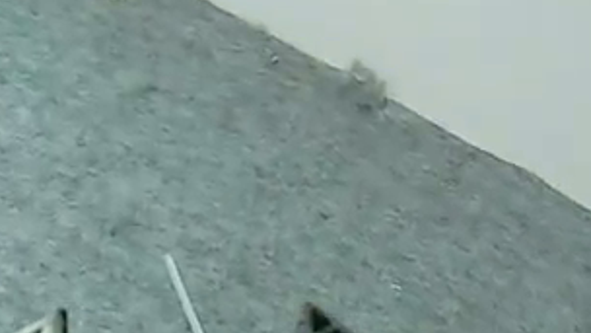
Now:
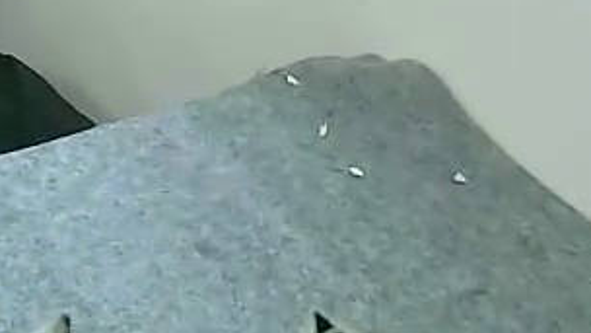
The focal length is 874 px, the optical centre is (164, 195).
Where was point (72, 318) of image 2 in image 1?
out of view
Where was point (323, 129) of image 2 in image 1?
out of view
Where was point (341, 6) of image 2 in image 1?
out of view
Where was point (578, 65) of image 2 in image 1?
out of view
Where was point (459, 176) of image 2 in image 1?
out of view
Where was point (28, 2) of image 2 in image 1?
out of view
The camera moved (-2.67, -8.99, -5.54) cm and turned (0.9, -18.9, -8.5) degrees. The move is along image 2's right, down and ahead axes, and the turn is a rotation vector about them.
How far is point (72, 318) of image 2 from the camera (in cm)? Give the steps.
Match in image 1: out of view, so can't triangulate
Depth ≈ 43.6 cm
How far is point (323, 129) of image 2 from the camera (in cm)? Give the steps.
Match in image 1: out of view, so can't triangulate
Depth ≈ 57.3 cm
